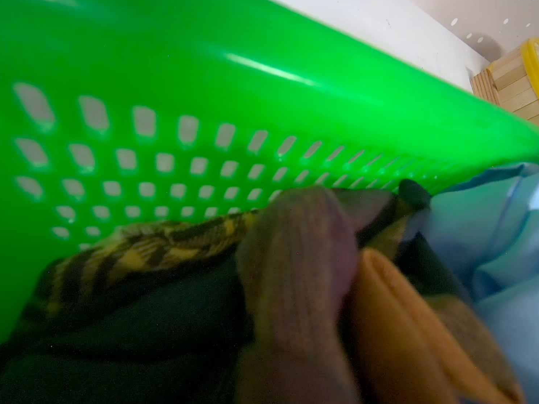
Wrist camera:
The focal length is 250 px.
> Where's the green basket near 145,101 relative to you, gripper frame, all three ways?
left: 0.033 meters / up: 0.081 meters / back: 0.007 meters
